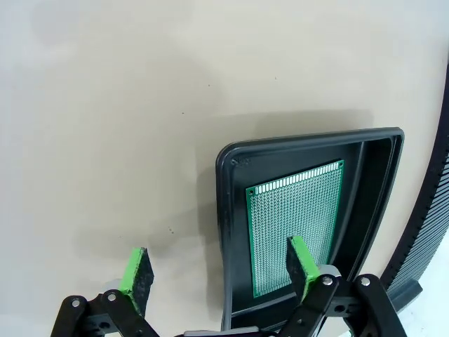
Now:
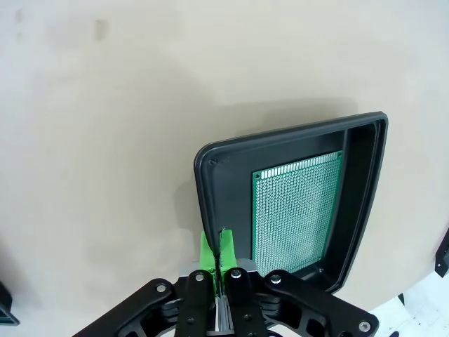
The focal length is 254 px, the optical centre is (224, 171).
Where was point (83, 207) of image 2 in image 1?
out of view
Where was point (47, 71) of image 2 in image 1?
out of view
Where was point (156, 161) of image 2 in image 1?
out of view
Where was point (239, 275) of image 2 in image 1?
on the gripper
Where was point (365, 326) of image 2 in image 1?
on the gripper
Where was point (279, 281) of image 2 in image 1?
on the gripper
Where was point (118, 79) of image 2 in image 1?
out of view
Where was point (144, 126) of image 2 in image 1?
out of view
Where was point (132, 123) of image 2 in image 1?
out of view
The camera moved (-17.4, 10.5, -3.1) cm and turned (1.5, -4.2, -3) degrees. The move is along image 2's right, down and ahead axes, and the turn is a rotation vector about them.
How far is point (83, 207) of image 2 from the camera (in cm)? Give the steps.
Match in image 1: out of view, so can't triangulate
Depth by eye ≈ 15.1 cm
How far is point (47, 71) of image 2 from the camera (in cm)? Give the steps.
Match in image 1: out of view, so can't triangulate
Depth by eye ≈ 11.2 cm
